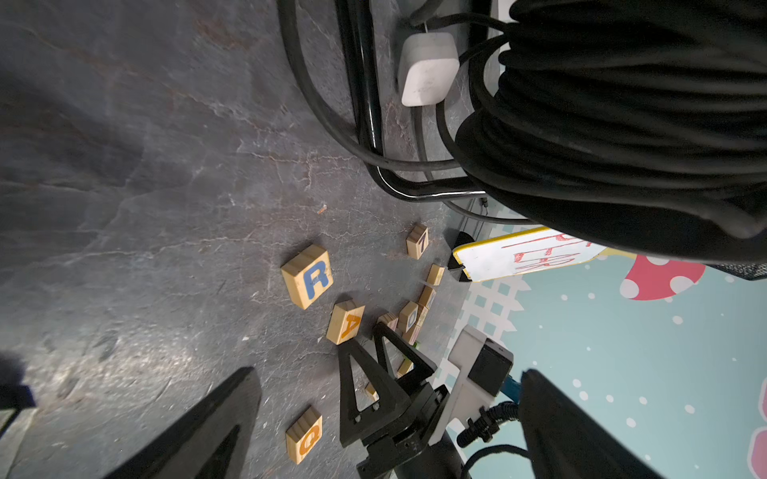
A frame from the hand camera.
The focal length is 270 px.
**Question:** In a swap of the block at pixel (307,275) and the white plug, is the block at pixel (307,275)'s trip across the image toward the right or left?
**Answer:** right

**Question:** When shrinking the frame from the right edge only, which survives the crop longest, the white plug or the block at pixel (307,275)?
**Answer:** the block

